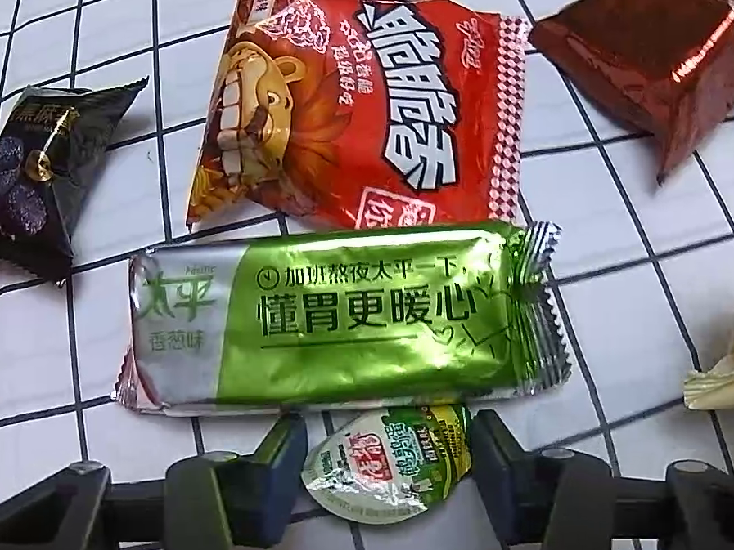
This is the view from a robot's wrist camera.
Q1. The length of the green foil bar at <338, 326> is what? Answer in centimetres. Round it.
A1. Best guess, 11 cm.

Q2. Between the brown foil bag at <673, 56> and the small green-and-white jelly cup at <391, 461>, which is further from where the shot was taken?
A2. The brown foil bag is farther.

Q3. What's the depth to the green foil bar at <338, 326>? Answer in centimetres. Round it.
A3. Around 15 cm.

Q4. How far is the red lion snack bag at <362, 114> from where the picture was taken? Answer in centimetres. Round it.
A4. About 17 cm from the camera.

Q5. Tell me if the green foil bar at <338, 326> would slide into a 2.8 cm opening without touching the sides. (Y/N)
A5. N.

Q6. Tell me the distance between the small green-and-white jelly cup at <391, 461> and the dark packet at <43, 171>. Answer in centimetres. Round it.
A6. Just about 14 cm.

